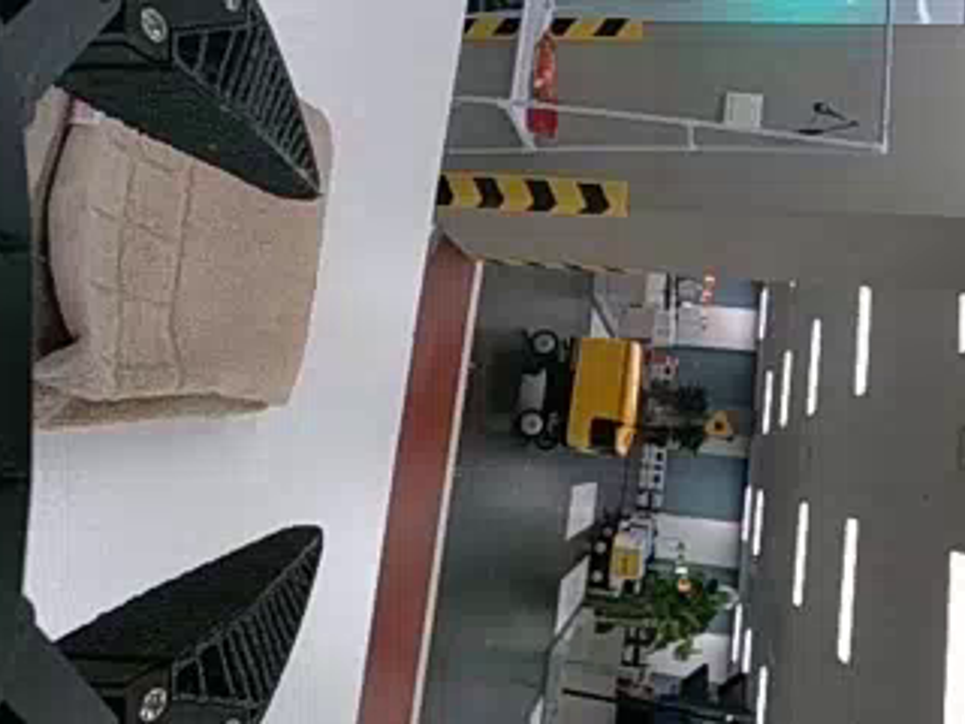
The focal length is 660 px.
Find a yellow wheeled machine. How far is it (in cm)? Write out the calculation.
Location: (580, 384)
Endpoints: (573, 448), (588, 338)
Size in pixels = √((588 - 573)² + (448 - 338)²) = 111 px
Real size ≈ 73.8 cm
Distance from the camera = focal length · real size / size in pixels = 660 · 73.8 / 111 = 438.8 cm
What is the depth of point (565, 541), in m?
6.060
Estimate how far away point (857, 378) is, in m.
6.625
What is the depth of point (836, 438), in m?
7.346
